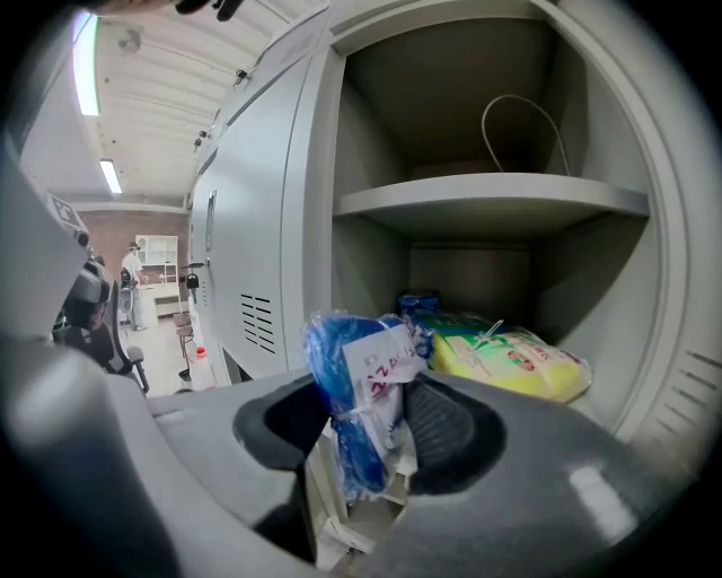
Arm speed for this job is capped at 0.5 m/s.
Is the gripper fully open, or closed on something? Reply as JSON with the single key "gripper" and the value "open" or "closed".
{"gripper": "closed"}

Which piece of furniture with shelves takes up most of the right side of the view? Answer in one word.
Locker

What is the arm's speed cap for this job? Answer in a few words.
0.5 m/s

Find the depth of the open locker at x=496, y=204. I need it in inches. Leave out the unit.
4.6

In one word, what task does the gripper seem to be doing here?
Stowing

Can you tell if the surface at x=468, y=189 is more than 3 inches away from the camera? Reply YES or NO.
YES.

